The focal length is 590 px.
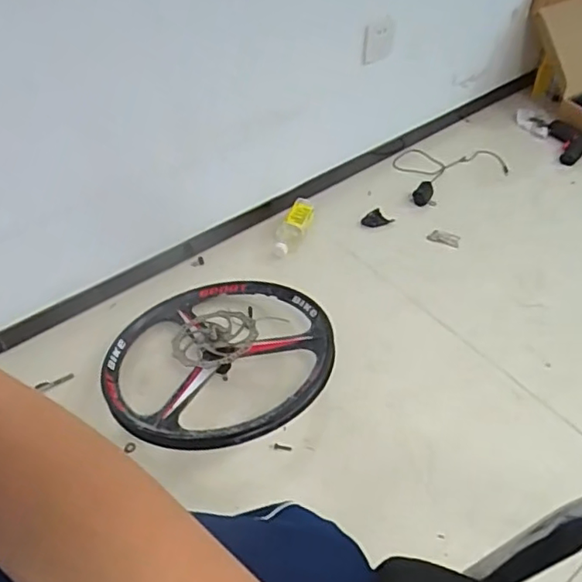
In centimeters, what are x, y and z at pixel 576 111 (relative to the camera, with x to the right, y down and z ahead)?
(76.8, -48.5, 162.7)

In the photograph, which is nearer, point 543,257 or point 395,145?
point 543,257

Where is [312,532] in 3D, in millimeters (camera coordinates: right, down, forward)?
(15, 169, 412)

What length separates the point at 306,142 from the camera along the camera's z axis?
139.0 centimetres

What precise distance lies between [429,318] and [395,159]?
0.594 m

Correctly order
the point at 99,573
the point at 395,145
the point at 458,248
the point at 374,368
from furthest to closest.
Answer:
1. the point at 395,145
2. the point at 458,248
3. the point at 374,368
4. the point at 99,573

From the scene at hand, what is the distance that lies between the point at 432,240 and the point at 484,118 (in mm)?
619

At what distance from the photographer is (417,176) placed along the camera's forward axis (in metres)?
1.615

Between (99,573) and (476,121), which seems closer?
(99,573)

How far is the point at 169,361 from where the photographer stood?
111.5 centimetres

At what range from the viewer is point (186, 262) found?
1338 millimetres

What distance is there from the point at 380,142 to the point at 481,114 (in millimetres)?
457

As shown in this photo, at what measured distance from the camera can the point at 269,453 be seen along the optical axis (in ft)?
3.341

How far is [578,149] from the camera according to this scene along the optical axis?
1610 mm

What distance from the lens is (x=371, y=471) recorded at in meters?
1.032

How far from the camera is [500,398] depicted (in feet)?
3.589

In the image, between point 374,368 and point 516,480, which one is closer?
point 516,480

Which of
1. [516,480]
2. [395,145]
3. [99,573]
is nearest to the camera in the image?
[99,573]

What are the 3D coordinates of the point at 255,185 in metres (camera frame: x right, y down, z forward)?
(-0.081, -0.242, 1.362)

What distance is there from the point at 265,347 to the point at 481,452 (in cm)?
42.6

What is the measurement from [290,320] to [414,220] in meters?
0.466

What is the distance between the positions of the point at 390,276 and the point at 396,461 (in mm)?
396

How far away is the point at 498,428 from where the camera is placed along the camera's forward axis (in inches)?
42.26
